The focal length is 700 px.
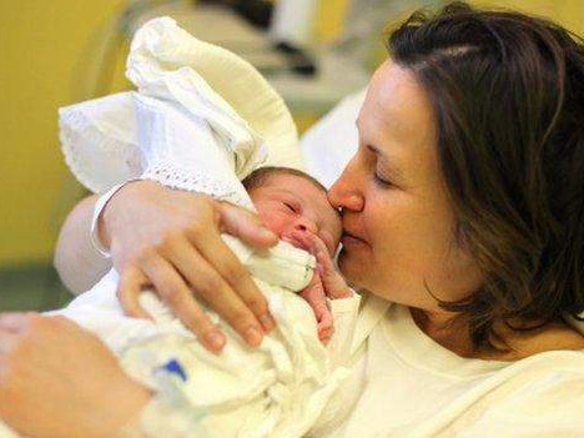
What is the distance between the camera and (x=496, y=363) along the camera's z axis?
3.19 ft

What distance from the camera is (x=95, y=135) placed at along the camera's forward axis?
121cm

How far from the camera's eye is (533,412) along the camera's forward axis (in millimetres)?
855

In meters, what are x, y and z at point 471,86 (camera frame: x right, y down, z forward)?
(0.22, -0.16, 0.85)

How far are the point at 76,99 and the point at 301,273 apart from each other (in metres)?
1.59

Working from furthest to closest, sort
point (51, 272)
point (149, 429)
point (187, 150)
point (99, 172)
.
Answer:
point (51, 272) → point (99, 172) → point (187, 150) → point (149, 429)

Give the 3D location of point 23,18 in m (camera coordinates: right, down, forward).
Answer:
(-0.79, -0.59, 2.07)

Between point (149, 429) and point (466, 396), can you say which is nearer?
point (149, 429)

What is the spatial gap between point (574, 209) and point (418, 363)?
12.0 inches

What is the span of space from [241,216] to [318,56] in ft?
4.95

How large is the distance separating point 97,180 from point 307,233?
1.63 feet

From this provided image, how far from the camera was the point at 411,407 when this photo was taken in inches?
37.5

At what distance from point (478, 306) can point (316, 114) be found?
1154mm

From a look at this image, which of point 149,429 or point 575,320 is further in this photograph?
point 575,320

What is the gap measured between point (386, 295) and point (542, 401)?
0.25 m

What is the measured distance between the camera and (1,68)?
82.5 inches

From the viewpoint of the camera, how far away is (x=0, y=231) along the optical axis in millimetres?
2338

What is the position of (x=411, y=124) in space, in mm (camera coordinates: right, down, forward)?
(150, -119, 877)

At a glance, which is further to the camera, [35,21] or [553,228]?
[35,21]

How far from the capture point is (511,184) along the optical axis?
849 millimetres

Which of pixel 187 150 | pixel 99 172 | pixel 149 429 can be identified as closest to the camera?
pixel 149 429

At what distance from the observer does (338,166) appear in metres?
1.45

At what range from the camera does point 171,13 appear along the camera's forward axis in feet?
7.29
